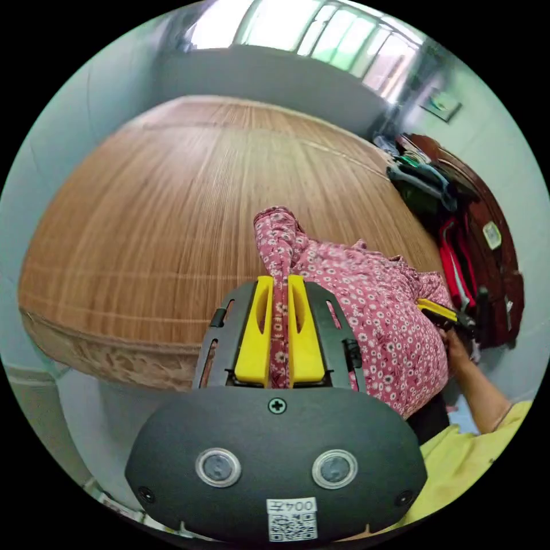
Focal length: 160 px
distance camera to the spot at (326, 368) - 6.4 cm.
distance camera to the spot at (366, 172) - 60.3 cm.
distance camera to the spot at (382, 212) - 48.0 cm.
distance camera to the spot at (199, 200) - 27.5 cm.
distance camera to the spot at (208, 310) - 20.9 cm.
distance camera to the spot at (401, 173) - 58.7 cm.
